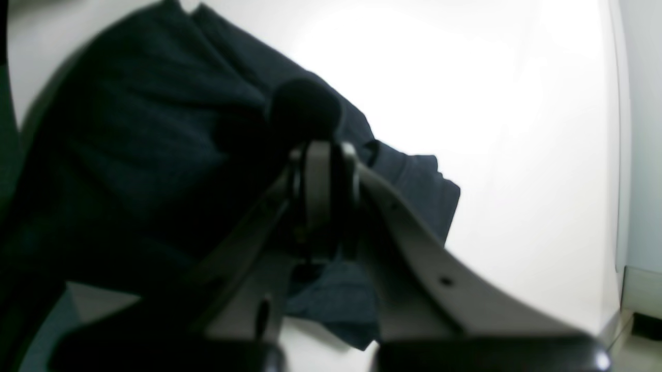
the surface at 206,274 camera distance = 6 centimeters
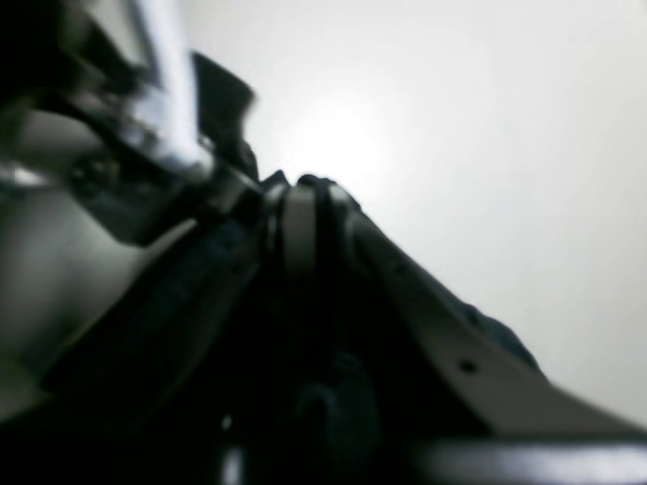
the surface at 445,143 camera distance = 27 centimeters
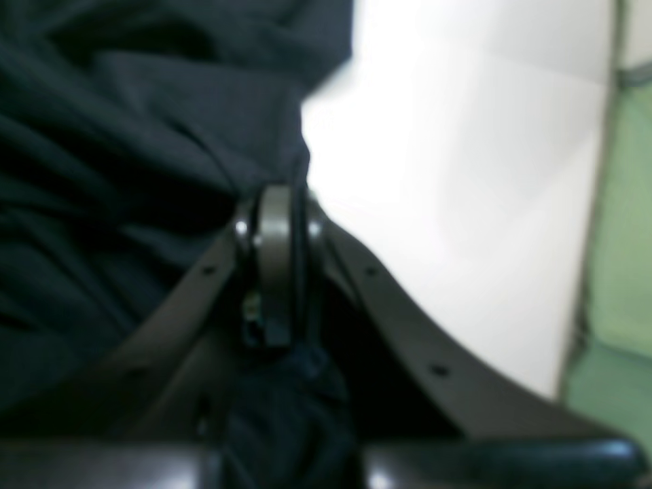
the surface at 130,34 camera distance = 15 centimeters
